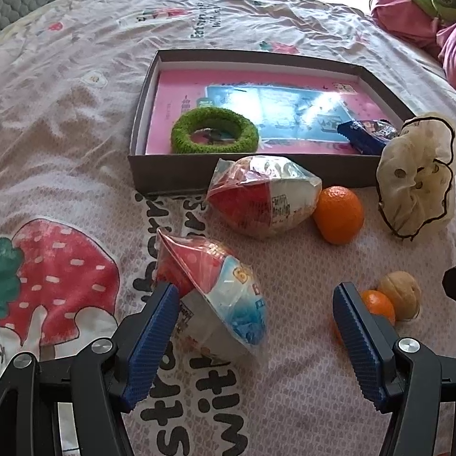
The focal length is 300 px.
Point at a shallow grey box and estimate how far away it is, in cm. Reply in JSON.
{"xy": [156, 172], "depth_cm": 20.0}
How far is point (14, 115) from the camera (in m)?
0.231
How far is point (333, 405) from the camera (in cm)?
13.5
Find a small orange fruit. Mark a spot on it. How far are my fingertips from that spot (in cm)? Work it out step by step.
Where the fingertips would meet: pixel (258, 287), depth ≈ 13.1 cm
Small orange fruit: pixel (338, 215), depth ≈ 19.1 cm
Forward = object depth − fingertip depth = 19.1 − 13.1 = 6.0 cm
Right of the fingertips ≈ 5.3 cm
Down from the fingertips ≈ -3.1 cm
Distance = √(forward² + right² + down²) = √(6.0² + 5.3² + (-3.1)²) = 8.6 cm
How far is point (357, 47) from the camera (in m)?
0.548
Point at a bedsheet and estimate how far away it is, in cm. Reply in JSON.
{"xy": [13, 157], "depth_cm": 20.6}
